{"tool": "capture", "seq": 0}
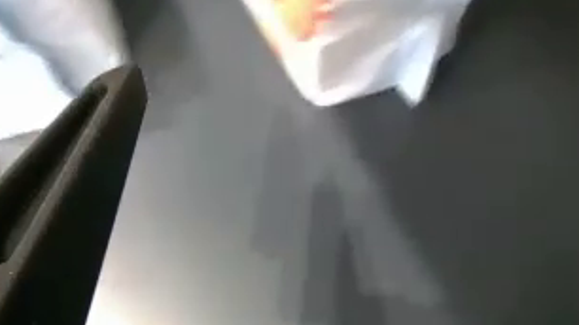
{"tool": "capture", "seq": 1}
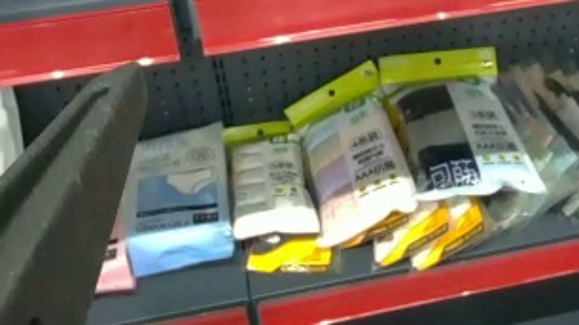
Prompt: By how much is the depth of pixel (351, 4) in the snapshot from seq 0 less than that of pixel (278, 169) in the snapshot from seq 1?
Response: 58.8 cm.

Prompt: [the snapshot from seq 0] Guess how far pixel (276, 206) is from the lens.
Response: 25.2 cm.

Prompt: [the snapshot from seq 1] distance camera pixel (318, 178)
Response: 76.5 cm.

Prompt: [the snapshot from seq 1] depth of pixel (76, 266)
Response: 9.7 cm.

